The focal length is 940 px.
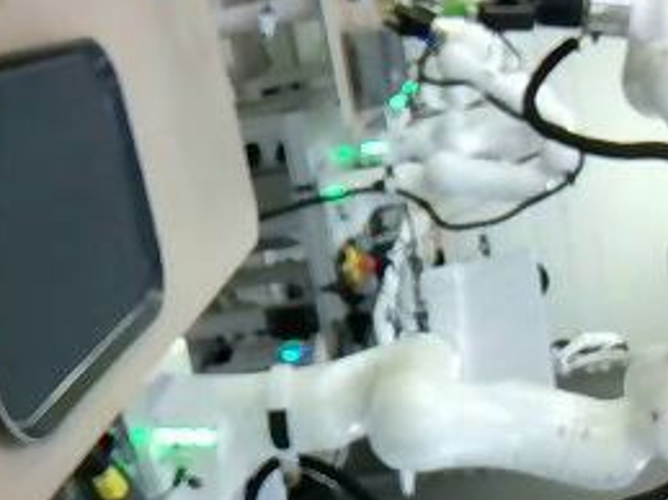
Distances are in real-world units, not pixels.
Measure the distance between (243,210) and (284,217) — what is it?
4.359 feet

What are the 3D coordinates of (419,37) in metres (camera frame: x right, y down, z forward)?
(0.257, -0.621, 2.708)

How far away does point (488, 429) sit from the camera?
106.9 cm

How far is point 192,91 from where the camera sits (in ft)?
3.597

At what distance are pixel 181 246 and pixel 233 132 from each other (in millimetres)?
295

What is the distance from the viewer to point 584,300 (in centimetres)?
538.4

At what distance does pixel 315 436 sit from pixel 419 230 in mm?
2049

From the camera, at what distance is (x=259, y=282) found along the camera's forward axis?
2952 millimetres

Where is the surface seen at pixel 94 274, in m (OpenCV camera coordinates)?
(-0.198, 0.020, 0.763)

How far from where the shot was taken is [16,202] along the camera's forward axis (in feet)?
2.139

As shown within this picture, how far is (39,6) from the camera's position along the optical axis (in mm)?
731

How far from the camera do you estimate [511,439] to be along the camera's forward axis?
1.073 metres

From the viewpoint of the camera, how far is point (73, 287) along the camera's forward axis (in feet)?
2.374

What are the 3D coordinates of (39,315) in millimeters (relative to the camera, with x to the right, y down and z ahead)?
(-214, 48, 662)

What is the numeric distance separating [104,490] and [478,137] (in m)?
2.295

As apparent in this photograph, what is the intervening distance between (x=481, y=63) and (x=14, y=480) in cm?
218.2

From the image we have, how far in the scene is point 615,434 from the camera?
1.085 meters
